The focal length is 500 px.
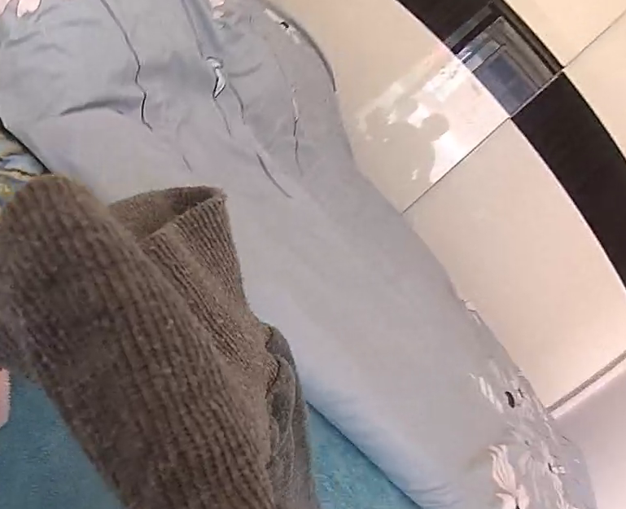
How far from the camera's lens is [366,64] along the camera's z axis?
5.285 feet

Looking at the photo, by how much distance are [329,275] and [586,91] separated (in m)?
1.472

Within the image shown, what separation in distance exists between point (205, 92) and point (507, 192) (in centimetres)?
133.2

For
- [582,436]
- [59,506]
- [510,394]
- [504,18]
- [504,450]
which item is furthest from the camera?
[582,436]

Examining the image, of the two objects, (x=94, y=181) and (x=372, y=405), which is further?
(x=372, y=405)

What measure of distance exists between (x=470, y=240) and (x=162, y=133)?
1.420 metres

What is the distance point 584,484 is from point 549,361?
60.0 cm

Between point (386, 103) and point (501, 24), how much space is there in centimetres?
52.0

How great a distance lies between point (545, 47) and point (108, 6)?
1.547 m

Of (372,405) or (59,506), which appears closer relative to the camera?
(59,506)

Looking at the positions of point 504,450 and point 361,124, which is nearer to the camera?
point 504,450

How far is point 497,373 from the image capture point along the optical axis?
1191 millimetres

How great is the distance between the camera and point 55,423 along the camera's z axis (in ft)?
0.879

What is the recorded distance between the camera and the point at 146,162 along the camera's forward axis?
1.569 ft

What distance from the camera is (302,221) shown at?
70.2 centimetres

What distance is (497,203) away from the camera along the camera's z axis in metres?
1.706

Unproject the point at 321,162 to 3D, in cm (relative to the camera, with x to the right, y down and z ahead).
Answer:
(2.3, -20.4, 110.1)

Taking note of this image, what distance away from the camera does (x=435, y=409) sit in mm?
615

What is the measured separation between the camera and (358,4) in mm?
1548

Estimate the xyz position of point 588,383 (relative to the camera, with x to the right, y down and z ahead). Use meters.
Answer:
(1.192, 0.458, 1.841)

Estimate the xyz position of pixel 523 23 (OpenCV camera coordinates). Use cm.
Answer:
(75.4, -82.4, 150.0)

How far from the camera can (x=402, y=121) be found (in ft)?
5.447

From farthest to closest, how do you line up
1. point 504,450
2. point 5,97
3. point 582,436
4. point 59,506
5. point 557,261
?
point 582,436
point 557,261
point 504,450
point 5,97
point 59,506
